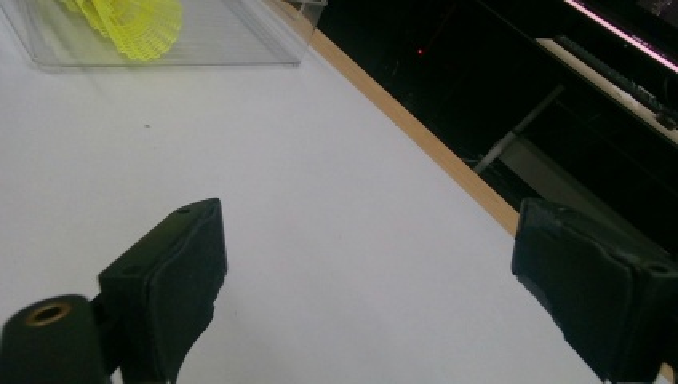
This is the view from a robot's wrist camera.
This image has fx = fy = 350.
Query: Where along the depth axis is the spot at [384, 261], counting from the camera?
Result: 26.9 centimeters
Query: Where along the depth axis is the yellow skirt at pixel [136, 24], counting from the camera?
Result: 26.3 centimeters
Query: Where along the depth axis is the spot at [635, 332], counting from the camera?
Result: 6.1 centimeters
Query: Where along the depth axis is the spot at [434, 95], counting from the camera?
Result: 172.8 centimeters
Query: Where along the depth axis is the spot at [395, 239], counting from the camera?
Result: 29.3 centimeters
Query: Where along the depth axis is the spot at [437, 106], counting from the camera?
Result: 166.7 centimeters
